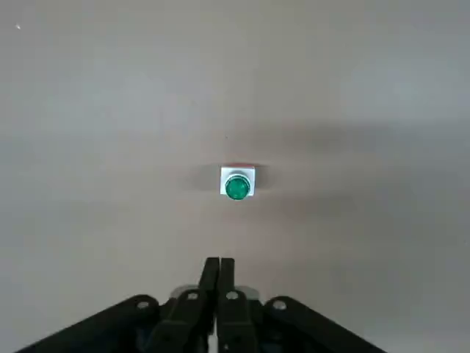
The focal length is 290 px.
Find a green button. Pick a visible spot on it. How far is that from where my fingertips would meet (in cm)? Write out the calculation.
Where the fingertips would meet: at (221, 273), depth: about 15.6 cm
Green button: at (237, 185), depth: about 28.9 cm
Forward = object depth - fingertip depth = 28.9 - 15.6 = 13.3 cm
Right of the fingertips: about 1.0 cm
Down from the fingertips: about -4.5 cm
Distance = sqrt(forward^2 + right^2 + down^2) = sqrt(13.3^2 + 1.0^2 + (-4.5)^2) = 14.1 cm
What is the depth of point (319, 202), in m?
0.359
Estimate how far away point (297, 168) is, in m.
0.351
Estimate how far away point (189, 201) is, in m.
0.361
